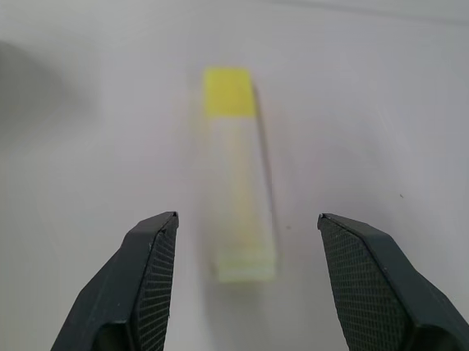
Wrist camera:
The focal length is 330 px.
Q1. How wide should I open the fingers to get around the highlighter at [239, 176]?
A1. 2.8cm

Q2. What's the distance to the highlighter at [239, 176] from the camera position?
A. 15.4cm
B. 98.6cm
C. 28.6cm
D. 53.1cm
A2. A

